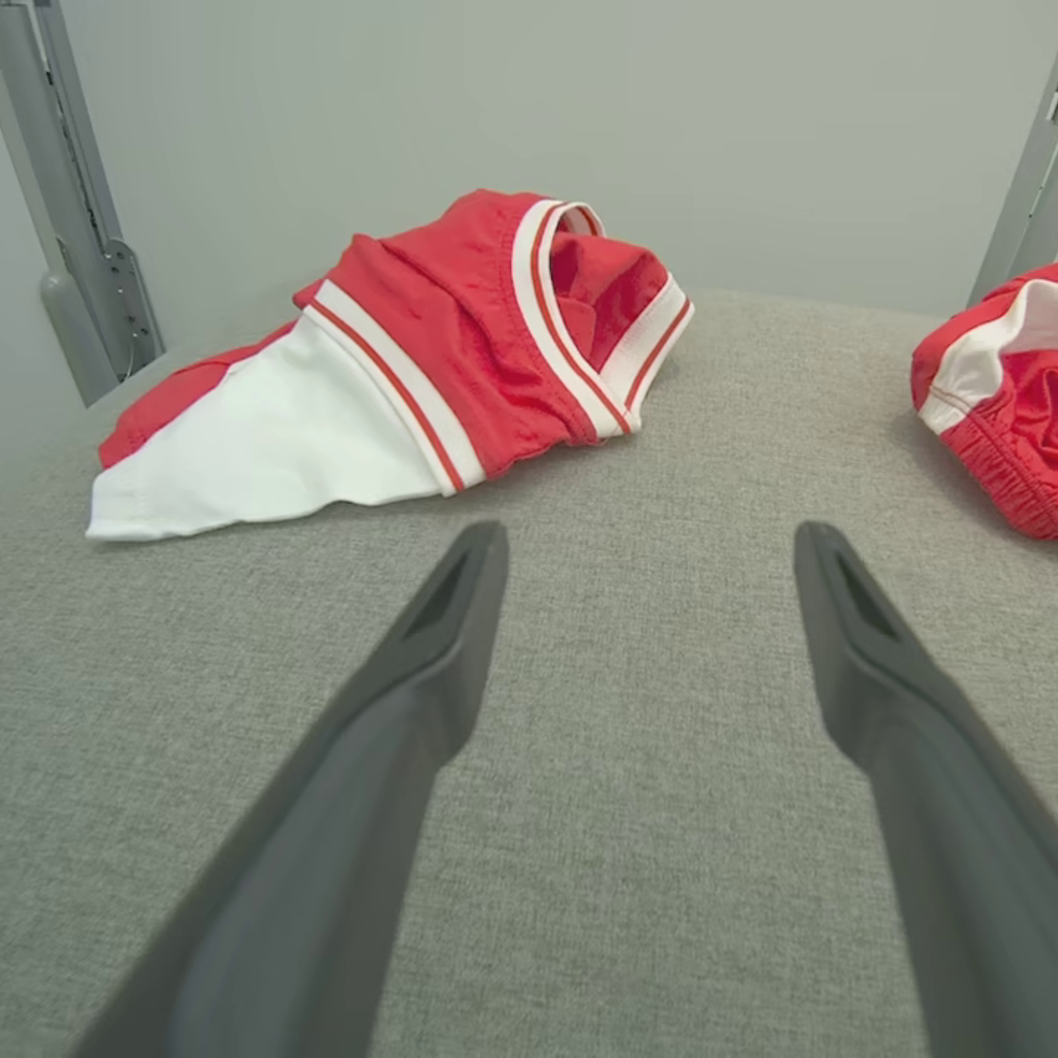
**Question:** How far does the camera sit from the garment seen at (x=473, y=347)?
**Answer:** Roughly 11.3 inches.

**Question:** Give the true size of the garment seen at (x=473, y=347) along its longest axis.
**Answer:** Roughly 9.7 inches.

